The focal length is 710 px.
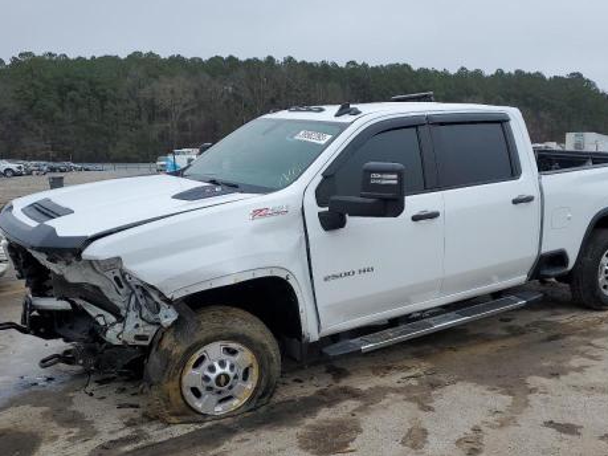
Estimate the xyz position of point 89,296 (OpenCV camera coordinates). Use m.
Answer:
(-1.25, 0.40, 4.17)

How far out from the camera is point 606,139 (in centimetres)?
6674

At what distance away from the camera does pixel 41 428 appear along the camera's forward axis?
4.43m

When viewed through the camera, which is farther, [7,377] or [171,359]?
[7,377]

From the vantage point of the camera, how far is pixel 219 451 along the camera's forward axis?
3997 millimetres

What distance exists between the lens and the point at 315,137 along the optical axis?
191 inches

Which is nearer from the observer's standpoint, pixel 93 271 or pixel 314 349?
pixel 93 271

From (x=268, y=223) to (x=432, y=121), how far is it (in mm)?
1673

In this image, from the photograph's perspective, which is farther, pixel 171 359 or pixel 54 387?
pixel 54 387

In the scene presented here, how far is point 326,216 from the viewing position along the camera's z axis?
14.6 ft

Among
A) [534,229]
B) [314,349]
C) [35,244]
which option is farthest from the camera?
[534,229]

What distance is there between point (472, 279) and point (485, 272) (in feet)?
0.47

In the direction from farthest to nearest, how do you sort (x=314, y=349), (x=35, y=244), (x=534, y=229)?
(x=534, y=229) > (x=314, y=349) > (x=35, y=244)

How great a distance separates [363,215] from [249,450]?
59.5 inches

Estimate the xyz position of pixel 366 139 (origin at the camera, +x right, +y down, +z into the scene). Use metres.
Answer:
(0.42, -0.59, 4.78)

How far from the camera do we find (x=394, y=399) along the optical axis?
4.67 metres

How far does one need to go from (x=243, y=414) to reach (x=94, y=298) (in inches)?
46.2

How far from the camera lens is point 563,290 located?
24.1ft

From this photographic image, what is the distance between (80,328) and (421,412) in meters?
2.25

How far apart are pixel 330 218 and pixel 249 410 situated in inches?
52.3

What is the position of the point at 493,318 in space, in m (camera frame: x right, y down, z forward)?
(1.78, 0.85, 6.55)

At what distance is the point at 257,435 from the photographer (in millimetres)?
4186

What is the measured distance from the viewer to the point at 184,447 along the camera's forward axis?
13.3ft
